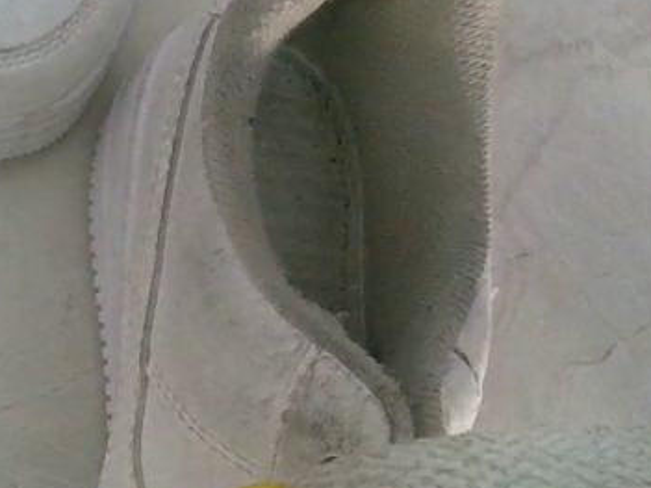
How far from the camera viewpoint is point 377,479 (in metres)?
0.073

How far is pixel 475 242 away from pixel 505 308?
0.123 m

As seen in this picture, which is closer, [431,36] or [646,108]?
[431,36]

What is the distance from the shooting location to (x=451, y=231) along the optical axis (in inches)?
6.23

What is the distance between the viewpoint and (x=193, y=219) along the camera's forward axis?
0.133 m

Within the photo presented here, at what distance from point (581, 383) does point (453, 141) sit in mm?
158

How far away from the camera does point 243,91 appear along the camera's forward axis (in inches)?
5.23

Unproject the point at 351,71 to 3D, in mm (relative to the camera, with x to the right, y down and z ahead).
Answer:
(6, -41, 176)

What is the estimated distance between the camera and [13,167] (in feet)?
0.635

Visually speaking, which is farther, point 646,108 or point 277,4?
point 646,108

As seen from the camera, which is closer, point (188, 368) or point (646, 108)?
point (188, 368)

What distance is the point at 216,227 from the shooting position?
127mm

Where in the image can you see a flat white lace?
[496, 468]

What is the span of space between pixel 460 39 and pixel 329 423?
0.084 meters

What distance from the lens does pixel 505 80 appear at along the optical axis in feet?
0.970

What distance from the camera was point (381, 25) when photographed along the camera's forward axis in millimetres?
157

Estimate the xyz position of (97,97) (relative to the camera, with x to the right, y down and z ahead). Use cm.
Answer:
(-6.6, -4.3, 20.9)

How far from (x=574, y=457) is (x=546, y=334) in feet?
0.697
